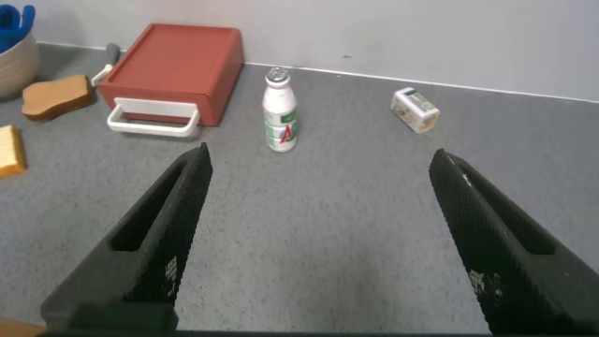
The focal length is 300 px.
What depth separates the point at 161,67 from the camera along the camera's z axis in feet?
1.79

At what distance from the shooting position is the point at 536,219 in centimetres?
44.1

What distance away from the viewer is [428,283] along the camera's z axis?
1.266 ft

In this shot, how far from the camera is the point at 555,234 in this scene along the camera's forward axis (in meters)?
0.43

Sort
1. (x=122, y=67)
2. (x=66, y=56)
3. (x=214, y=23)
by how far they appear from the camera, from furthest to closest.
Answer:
(x=66, y=56)
(x=214, y=23)
(x=122, y=67)

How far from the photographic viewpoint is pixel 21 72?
22.68 inches

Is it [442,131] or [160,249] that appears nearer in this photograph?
[160,249]

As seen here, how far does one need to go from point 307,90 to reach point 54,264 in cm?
50.4

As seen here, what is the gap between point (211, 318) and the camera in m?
0.36

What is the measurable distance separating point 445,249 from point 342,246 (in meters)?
0.14

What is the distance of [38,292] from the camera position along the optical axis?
0.38 m

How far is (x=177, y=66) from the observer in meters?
0.55

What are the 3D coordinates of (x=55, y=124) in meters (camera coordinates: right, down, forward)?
(-0.453, -0.088, 0.563)

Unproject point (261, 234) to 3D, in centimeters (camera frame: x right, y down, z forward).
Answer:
(-5.0, 8.8, 42.9)

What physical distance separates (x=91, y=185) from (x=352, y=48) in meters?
0.54

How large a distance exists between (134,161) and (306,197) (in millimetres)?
297

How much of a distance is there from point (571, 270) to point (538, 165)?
551 mm

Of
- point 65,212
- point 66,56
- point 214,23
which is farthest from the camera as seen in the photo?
point 66,56

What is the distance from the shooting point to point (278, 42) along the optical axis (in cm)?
63.3

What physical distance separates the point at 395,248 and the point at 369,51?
40.3 centimetres

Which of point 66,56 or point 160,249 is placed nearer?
point 160,249

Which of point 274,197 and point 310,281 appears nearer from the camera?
point 310,281

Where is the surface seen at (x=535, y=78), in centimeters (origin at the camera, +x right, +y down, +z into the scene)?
(47.3, -18.6, 59.6)
